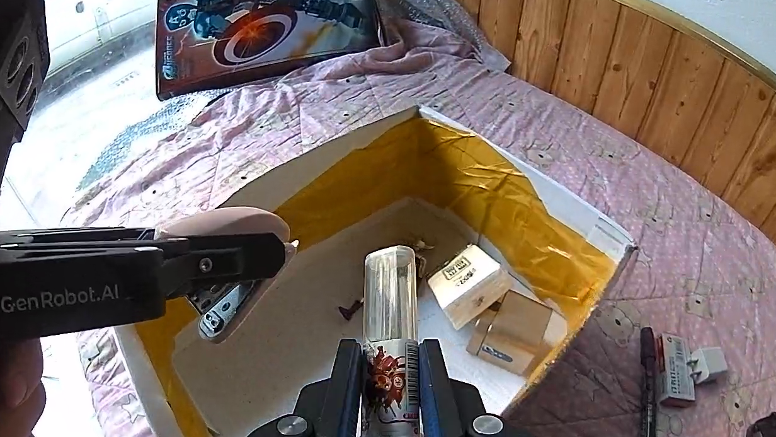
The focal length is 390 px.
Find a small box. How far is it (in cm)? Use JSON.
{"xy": [473, 279], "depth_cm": 27.4}
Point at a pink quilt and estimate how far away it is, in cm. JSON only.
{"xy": [703, 276], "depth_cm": 35.1}
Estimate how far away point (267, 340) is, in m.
0.31
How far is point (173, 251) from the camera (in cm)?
10.4
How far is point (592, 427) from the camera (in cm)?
25.9
